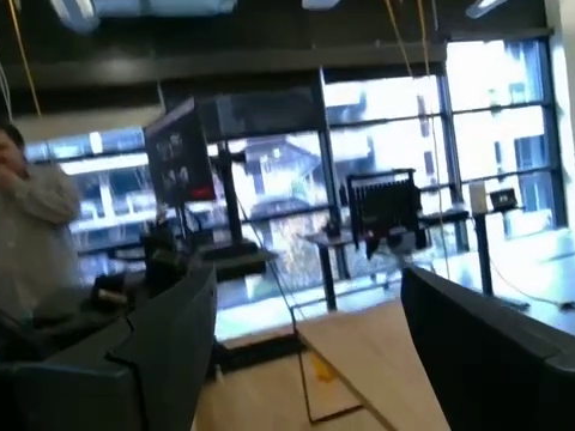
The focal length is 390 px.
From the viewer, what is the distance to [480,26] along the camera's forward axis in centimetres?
366.7

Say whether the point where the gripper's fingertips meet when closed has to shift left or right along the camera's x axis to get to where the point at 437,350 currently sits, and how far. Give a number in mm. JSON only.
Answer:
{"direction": "right", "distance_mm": 26}

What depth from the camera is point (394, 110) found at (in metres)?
3.54

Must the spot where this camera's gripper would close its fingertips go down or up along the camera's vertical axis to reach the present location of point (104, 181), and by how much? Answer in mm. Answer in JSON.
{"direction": "up", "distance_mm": 279}

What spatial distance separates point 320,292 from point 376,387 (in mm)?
2778

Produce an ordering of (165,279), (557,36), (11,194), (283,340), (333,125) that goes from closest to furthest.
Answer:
(165,279), (283,340), (11,194), (333,125), (557,36)

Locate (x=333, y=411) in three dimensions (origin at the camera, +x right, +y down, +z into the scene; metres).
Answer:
(0.069, 0.295, 0.582)

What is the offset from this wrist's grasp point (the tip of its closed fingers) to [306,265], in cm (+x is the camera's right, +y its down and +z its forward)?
(15.1, 40.6, 321.9)

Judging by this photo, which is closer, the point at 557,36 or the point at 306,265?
the point at 306,265

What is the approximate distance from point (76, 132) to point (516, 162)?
4026 millimetres

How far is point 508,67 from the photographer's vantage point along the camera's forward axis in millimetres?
3832

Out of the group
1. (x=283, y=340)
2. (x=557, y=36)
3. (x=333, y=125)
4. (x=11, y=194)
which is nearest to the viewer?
(x=283, y=340)

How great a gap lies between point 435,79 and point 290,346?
11.456ft

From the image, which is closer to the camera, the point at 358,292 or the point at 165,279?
the point at 165,279

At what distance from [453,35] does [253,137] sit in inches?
83.48

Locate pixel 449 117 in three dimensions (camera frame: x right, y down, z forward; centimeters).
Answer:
(153.4, -92.2, 369.9)

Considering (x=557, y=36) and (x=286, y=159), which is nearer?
(x=286, y=159)

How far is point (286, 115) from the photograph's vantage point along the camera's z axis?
3.27 m

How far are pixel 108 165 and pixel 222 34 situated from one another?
1376mm

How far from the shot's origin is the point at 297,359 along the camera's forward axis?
765mm

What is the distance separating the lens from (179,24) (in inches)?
118.50

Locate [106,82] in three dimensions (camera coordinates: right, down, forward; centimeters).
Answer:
(-137.1, -101.0, 289.7)

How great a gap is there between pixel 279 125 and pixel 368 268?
4.554 ft

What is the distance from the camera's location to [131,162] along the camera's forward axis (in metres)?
2.96

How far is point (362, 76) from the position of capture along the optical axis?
344.1cm

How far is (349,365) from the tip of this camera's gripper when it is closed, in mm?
347

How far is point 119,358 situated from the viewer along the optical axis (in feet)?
0.19
